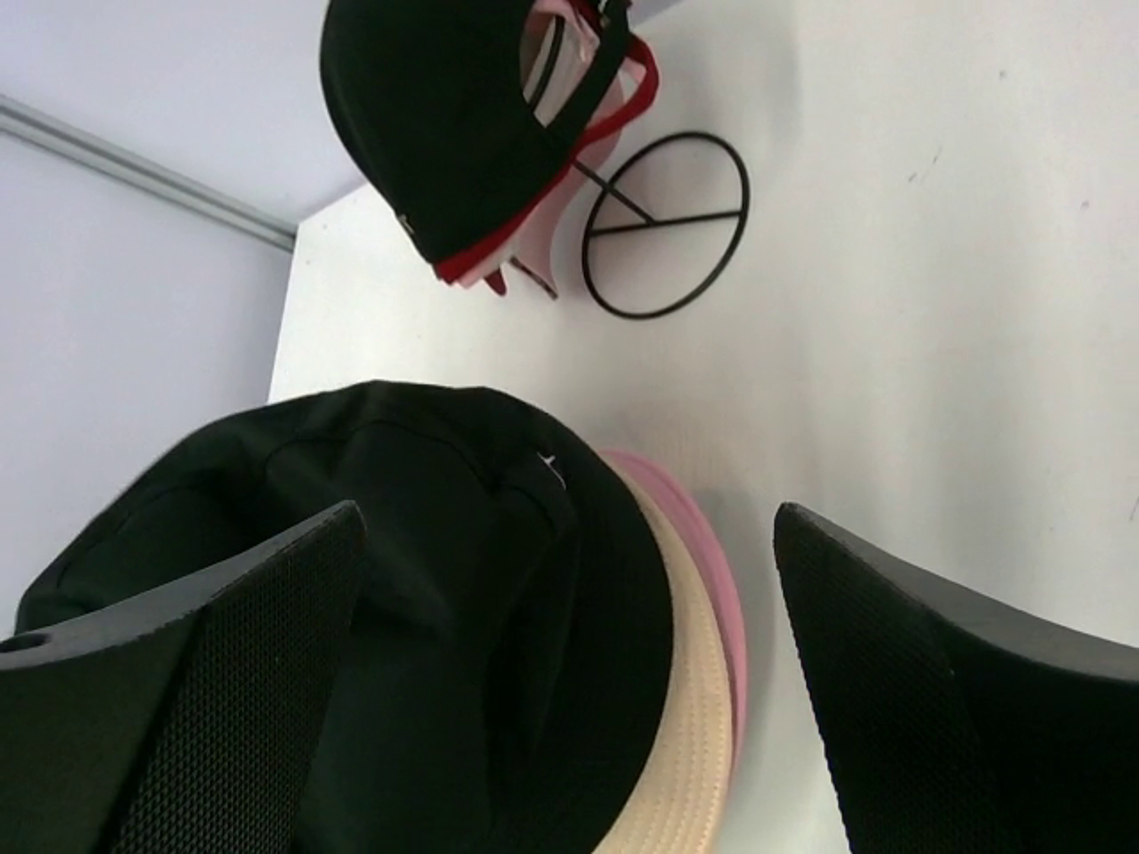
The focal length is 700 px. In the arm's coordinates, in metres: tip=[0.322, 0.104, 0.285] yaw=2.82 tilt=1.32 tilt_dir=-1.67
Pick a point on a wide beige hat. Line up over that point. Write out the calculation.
Wide beige hat: at (670, 817)
Going straight down, the gripper lands at: (928, 597)
Error right in the image: about -0.090 m
Error up in the image: about -0.092 m
Image right, in the arm's axes = (cos(yaw), sin(yaw)) = (cos(2.82), sin(2.82)) = (-0.949, 0.316)
Image up, in the arm's axes = (-sin(yaw), cos(yaw)) = (-0.316, -0.949)
Move = error right * image right + error up * image up = -0.090 * (-0.949, 0.316) + (-0.092) * (-0.316, -0.949) = (0.114, 0.059) m
New position = tip + move = (0.322, 0.104) + (0.114, 0.059) = (0.436, 0.163) m
Distance to move = sqrt(0.114^2 + 0.059^2) = 0.128 m
Lined up before moving (within 0.02 m)? 0.128 >= 0.02, so no
